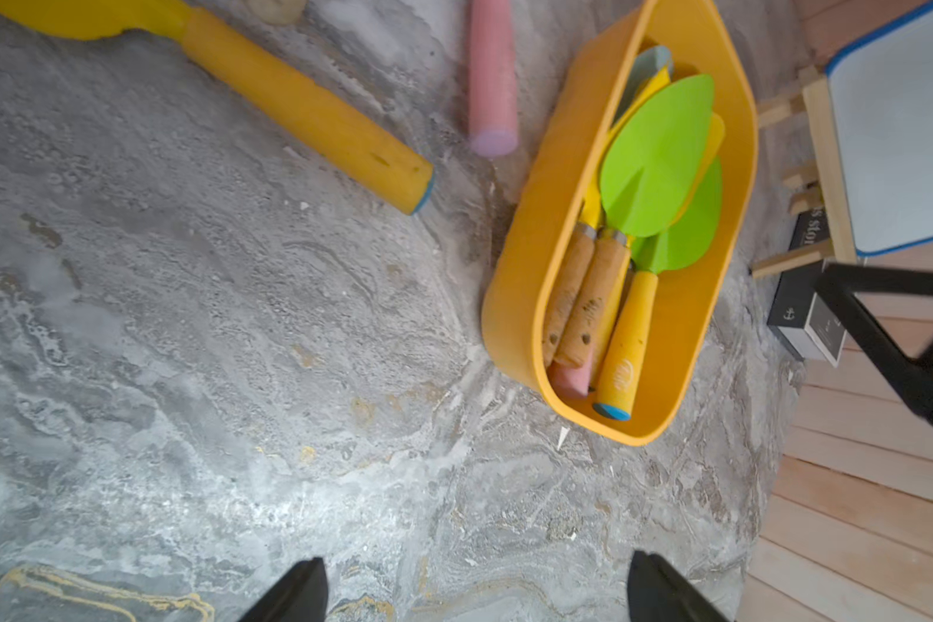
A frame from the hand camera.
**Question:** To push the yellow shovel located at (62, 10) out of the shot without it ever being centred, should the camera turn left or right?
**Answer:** Right

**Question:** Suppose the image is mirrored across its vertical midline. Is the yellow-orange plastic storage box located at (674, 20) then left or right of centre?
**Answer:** Left

